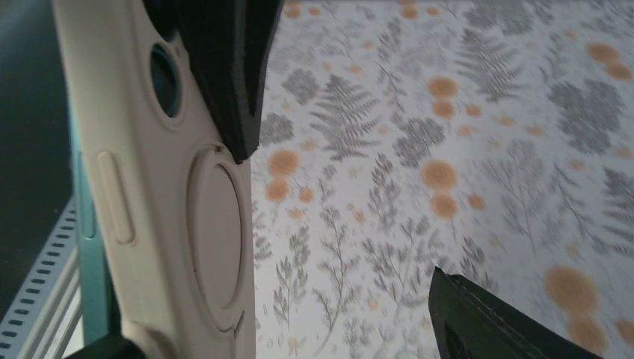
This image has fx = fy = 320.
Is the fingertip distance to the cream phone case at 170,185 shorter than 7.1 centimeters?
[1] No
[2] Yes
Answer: 2
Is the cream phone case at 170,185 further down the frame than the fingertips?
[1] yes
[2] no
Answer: 2
